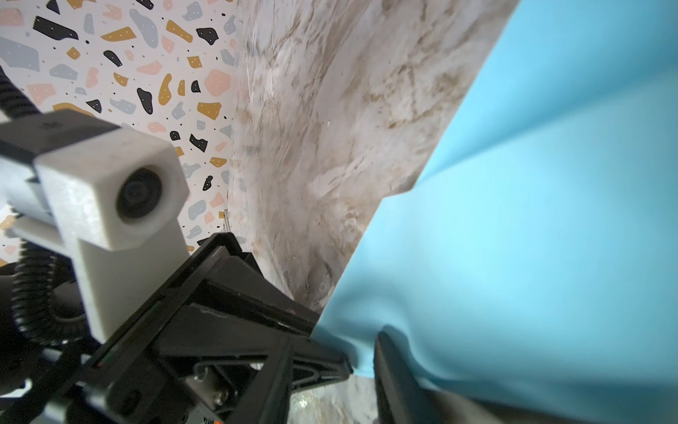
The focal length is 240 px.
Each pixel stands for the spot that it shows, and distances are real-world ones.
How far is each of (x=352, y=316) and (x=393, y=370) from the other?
0.030 m

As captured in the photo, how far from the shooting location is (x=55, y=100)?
481mm

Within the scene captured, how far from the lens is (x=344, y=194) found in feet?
0.407

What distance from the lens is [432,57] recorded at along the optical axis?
0.078m

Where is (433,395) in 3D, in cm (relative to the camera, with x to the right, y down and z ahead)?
(3.2, 5.6, 7.6)

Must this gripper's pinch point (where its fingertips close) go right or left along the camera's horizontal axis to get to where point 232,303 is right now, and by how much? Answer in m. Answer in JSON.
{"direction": "left", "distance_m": 0.051}

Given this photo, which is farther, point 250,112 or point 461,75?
point 250,112

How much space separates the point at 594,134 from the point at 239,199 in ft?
1.534

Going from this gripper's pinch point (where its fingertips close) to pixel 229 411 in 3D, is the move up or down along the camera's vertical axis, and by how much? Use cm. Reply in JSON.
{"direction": "down", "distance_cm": 4.5}

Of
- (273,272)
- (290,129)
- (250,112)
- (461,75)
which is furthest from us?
(250,112)

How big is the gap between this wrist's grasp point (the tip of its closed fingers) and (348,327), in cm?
1.2

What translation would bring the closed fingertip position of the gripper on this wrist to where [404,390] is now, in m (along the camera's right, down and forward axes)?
(0.020, -0.004, -0.029)

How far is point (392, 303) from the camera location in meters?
0.083

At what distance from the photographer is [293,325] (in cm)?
11.2

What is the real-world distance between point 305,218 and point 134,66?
0.612 metres

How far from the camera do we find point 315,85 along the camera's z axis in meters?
0.156

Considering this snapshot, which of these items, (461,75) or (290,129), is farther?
(290,129)

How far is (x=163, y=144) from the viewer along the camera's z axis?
0.087 meters

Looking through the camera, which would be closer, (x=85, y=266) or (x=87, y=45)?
(x=85, y=266)

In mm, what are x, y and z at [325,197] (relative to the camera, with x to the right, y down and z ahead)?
(-6, -7, 143)

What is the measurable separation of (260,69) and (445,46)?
27.9cm

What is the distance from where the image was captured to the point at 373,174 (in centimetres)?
10.4

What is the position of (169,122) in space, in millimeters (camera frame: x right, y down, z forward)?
(-396, -196, 571)

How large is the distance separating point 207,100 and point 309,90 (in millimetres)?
546

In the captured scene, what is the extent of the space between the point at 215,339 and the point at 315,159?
0.346 feet

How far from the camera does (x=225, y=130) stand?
2.049 ft

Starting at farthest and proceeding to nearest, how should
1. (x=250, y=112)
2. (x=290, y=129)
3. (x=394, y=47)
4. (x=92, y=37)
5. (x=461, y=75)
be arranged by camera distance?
(x=92, y=37)
(x=250, y=112)
(x=290, y=129)
(x=394, y=47)
(x=461, y=75)
